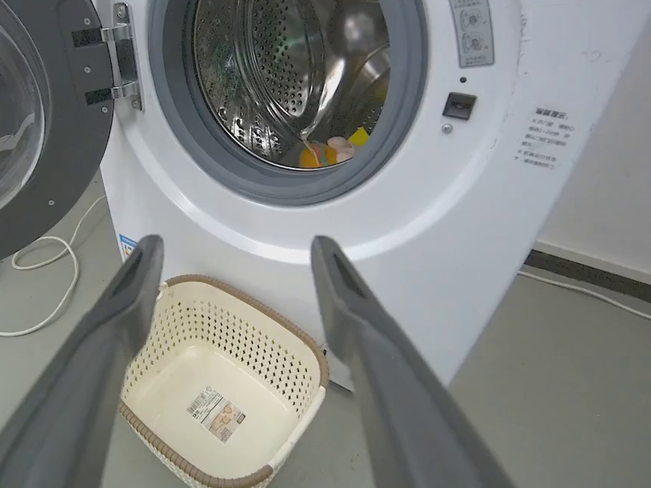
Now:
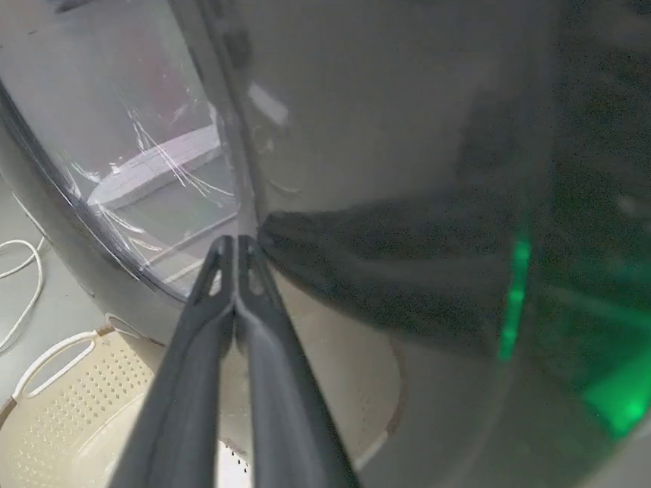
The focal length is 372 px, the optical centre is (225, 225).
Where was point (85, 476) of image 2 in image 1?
[149, 408]
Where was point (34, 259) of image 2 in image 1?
[67, 252]
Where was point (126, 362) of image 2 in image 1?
[181, 314]
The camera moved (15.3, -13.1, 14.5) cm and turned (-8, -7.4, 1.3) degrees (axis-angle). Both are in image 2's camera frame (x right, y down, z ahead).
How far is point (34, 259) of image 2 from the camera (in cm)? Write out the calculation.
Match in image 1: (67, 252)
Lens distortion: small
With the camera's turn undone = (67, 252) rotated by (8, 7.4, -1.3) degrees = (121, 203)
Parallax in x = 121 - 34 = 87 px
Pixels from centre = 121 - 225 = -104 px
Depth = (focal length * move right - pixels from centre * move ahead) / parallax = (372 * 15.3 - (-104) * 14.5) / 87 = (5691.6 - (-1508)) / 87 = 7199.6 / 87 = 82.8 cm
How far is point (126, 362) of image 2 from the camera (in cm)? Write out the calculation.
Match in image 1: (181, 314)
Lens distortion: small
With the camera's turn undone = (181, 314) rotated by (8, 7.4, -1.3) degrees = (231, 260)
Parallax in x = 231 - 126 = 105 px
Pixels from centre = 231 - 225 = 6 px
Depth = (focal length * move right - pixels from centre * move ahead) / parallax = (372 * 15.3 - 6 * 14.5) / 105 = (5691.6 - 87) / 105 = 5604.6 / 105 = 53.4 cm
